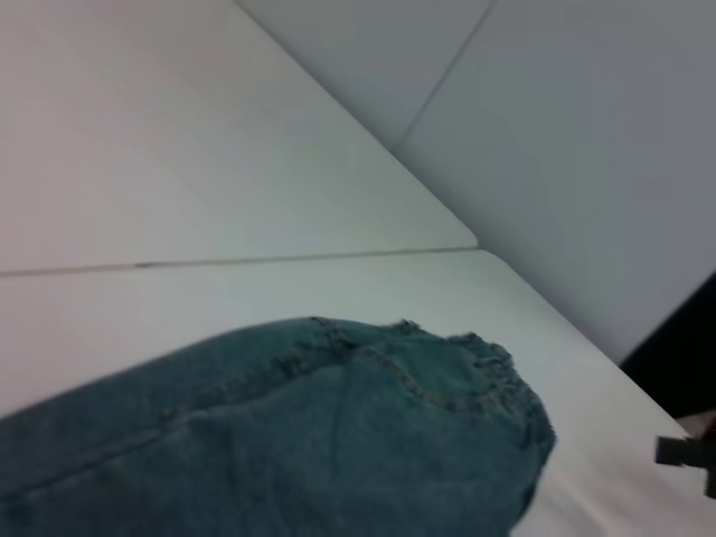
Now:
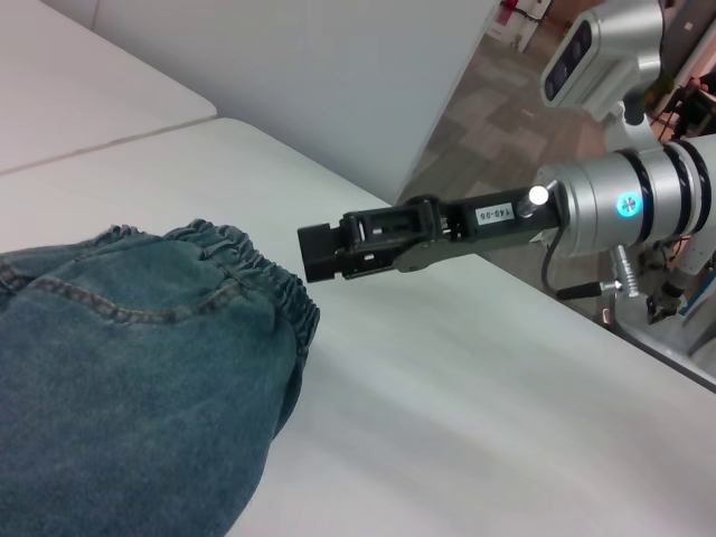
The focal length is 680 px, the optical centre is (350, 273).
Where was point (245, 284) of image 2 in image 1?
[506, 397]
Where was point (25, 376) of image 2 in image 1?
[358, 417]
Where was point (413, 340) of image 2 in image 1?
[627, 496]
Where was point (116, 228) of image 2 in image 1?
[406, 323]
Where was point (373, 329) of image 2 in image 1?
[592, 473]
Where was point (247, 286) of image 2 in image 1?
[507, 399]
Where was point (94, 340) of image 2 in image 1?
[401, 406]
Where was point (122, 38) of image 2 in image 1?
[413, 165]
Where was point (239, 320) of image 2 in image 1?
[500, 426]
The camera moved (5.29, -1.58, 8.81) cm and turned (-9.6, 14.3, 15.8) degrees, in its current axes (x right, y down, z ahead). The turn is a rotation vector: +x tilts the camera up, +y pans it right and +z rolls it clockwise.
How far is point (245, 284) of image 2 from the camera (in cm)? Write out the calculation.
In image 1: (506, 397)
Lens distortion: small
Corrected for the turn = (506, 397) rotated by (9.6, -14.3, -15.8) degrees = (346, 258)
Shift in x = 346 - 245 = 101 px
Pixels from centre = 346 - 350 = -4 px
Depth = (focal length * move right - pixels from centre * move ahead) / shift = (680 * 5.29 - (-4) * 8.81) / 101 = (3597.2 - (-35.24)) / 101 = 3632.44 / 101 = 36.0 cm
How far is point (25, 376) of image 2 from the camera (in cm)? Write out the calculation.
In image 1: (358, 417)
Lens distortion: small
Corrected for the turn = (358, 417) rotated by (9.6, -14.3, -15.8) degrees = (213, 320)
Shift in x = 213 - 25 = 188 px
Pixels from centre = 213 - 350 = -137 px
Depth = (focal length * move right - pixels from centre * move ahead) / shift = (680 * 5.29 - (-137) * 8.81) / 188 = (3597.2 - (-1206.97)) / 188 = 4804.17 / 188 = 25.6 cm
